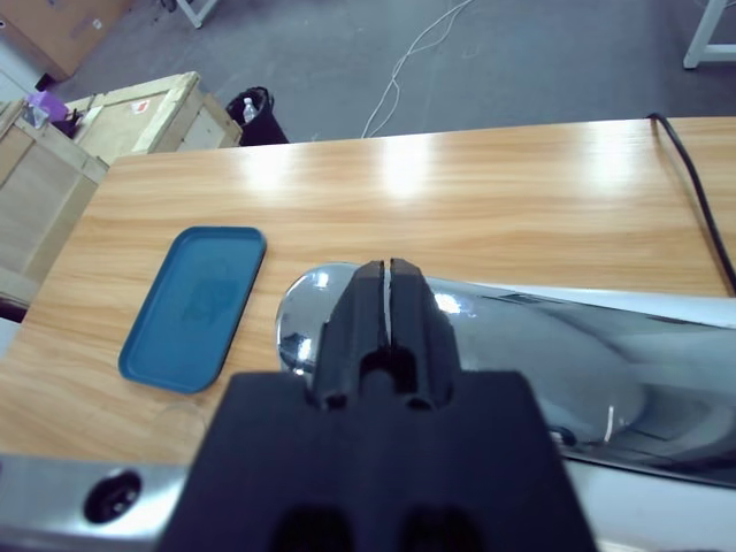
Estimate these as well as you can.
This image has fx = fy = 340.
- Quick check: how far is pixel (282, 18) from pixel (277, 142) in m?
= 1.42
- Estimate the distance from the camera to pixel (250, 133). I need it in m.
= 1.44
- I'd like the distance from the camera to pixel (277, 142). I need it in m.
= 1.58
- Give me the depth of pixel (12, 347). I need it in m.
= 0.56
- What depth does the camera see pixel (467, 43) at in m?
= 1.67
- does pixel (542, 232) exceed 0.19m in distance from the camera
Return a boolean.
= True
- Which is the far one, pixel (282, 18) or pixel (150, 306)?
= pixel (282, 18)
